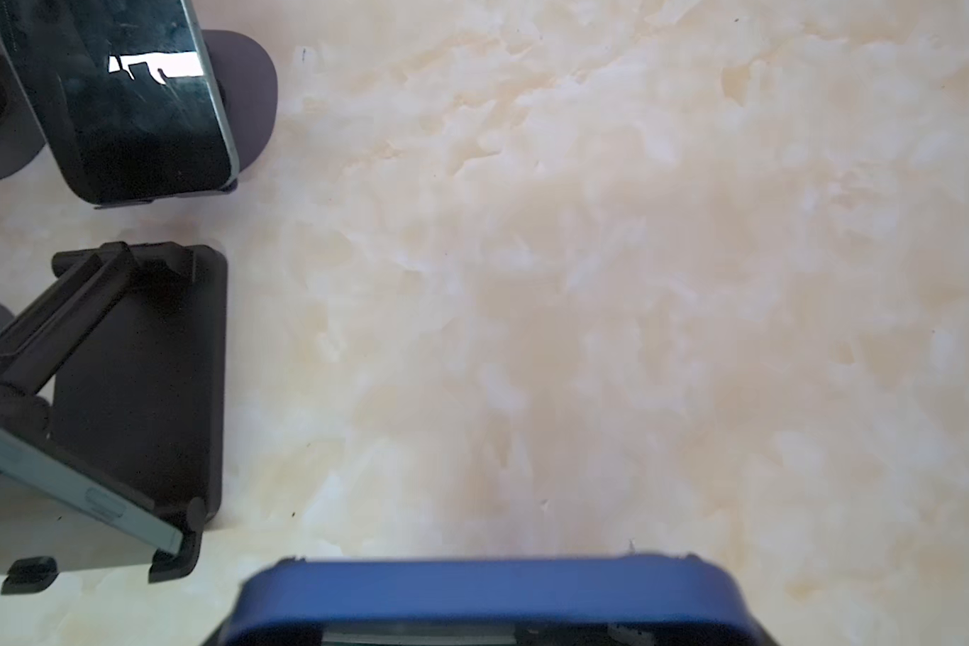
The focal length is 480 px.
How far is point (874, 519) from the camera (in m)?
0.199
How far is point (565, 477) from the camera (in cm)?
20.2
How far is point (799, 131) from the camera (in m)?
0.236
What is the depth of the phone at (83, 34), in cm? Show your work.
True size ≈ 7.2 cm
Opposite edges: (9, 58), (188, 2)
Size in the image = √((188 − 9)² + (58 − 2)²) = 188 px
Distance = focal length × true size ÷ size in the image = 480 × 7.2 ÷ 188 = 18.4 cm
